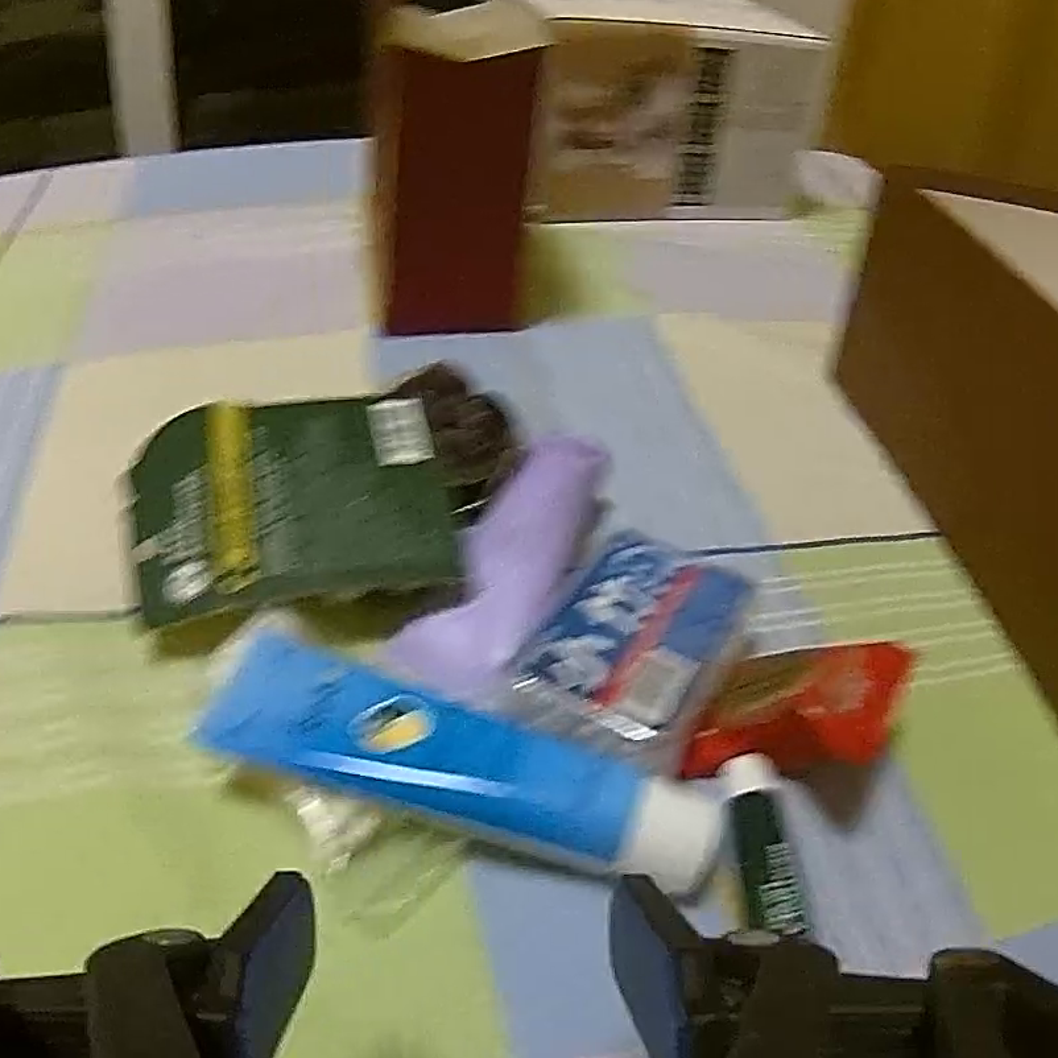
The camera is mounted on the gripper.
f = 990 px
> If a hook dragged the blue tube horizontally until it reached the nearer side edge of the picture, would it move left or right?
Left
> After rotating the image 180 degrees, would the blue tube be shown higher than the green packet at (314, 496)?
Yes
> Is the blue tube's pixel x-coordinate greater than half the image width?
No
